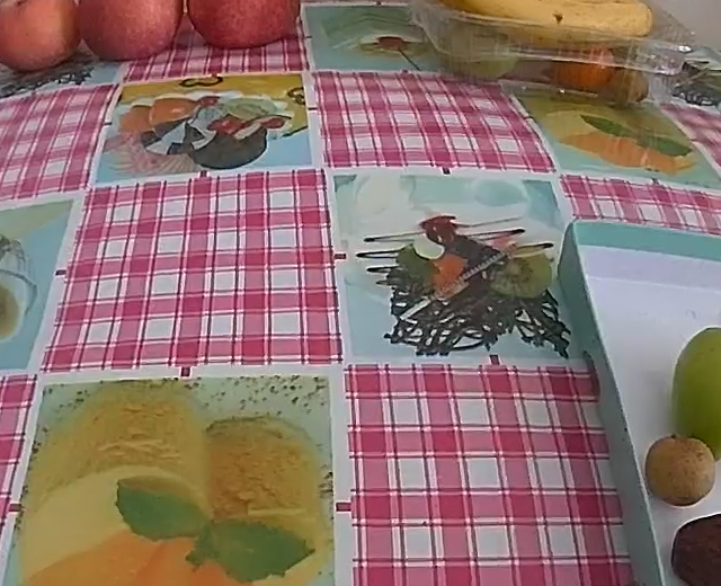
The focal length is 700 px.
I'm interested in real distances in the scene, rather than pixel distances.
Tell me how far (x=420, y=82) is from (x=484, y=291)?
7.40 inches

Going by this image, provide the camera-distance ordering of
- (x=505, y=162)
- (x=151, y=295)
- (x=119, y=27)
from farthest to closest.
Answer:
(x=119, y=27) → (x=505, y=162) → (x=151, y=295)

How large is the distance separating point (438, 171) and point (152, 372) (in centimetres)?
18.2

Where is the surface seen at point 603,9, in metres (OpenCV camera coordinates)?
(0.164, -0.190, 0.406)

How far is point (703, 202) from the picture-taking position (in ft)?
1.193

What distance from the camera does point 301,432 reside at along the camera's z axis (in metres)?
0.247

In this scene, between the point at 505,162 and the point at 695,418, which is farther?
the point at 505,162

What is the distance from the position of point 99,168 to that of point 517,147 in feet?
0.745

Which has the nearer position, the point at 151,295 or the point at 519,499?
the point at 519,499

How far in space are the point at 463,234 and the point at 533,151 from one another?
0.283ft

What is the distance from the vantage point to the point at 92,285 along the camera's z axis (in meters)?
0.298

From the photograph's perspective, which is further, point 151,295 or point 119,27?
point 119,27

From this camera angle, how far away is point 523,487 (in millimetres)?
237

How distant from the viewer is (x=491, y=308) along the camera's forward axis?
29.8 centimetres

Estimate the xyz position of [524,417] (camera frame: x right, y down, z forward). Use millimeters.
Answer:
(64, 44, 259)

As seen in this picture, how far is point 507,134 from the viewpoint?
387 millimetres

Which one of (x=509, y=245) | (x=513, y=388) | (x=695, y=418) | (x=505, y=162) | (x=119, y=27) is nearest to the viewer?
(x=695, y=418)

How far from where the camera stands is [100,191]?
34.5 cm

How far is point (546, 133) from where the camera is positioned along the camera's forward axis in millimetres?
392

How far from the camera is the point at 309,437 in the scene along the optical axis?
0.245 metres

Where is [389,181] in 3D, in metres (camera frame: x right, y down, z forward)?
(0.016, -0.057, 0.351)

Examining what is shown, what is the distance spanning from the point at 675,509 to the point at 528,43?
11.20 inches

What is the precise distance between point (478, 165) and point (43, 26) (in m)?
0.313
